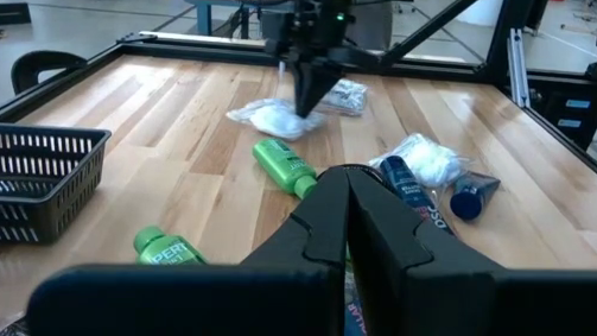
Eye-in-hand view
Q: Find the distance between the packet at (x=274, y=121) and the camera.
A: 0.500 m
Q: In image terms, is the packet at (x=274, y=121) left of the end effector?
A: yep
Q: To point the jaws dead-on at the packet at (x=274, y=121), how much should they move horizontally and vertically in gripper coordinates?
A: 0.056 m to the left; 0.110 m down
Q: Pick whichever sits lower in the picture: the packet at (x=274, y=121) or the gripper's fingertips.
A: the gripper's fingertips
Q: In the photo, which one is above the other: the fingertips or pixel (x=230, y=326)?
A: the fingertips
